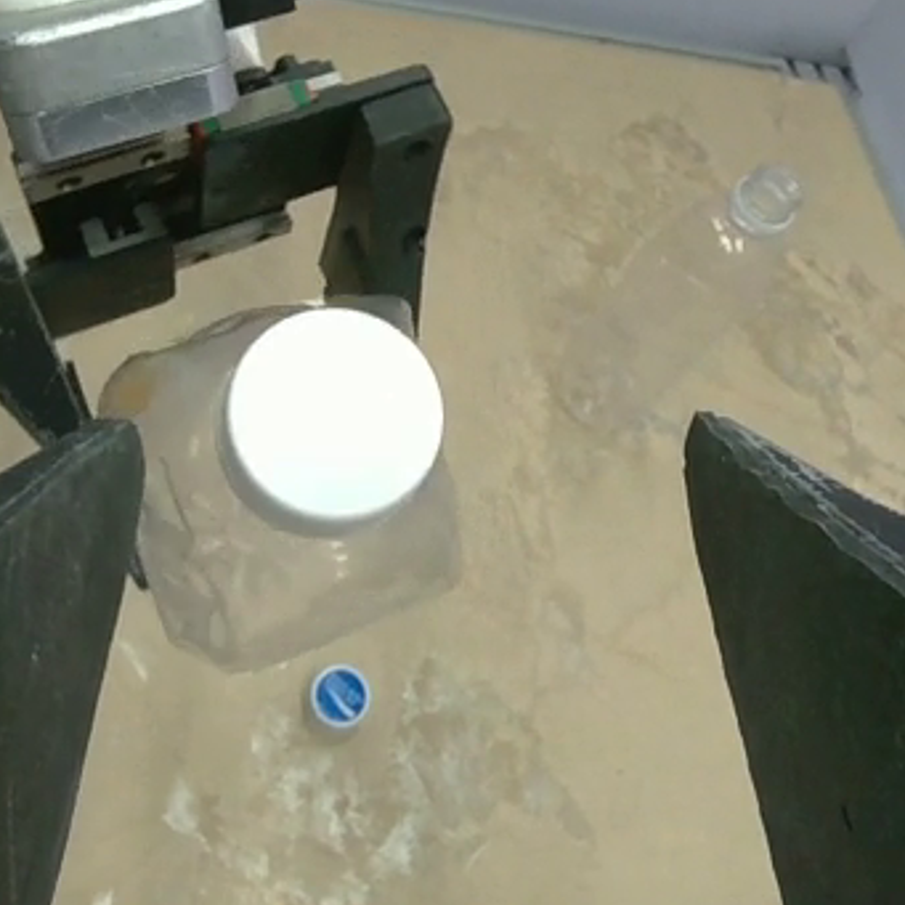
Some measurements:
Query: What's the left-right separation from the fingertips to the white cap located at column 333, row 404?
Result: 0.014 m to the left
Query: How far forward along the approach axis does the short bottle located at column 298, row 508 sit relative to the gripper's fingertips?
Result: 0.006 m
Query: The gripper must shift which way to line up with the short bottle located at column 298, row 508, left or right?
Result: Left
Query: hmm, the tall bottle located at column 694, row 282... left of my hand or right?
Result: Right
Query: how far do I still have to push forward to be even with the tall bottle located at column 694, row 282
Result: 0.273 m
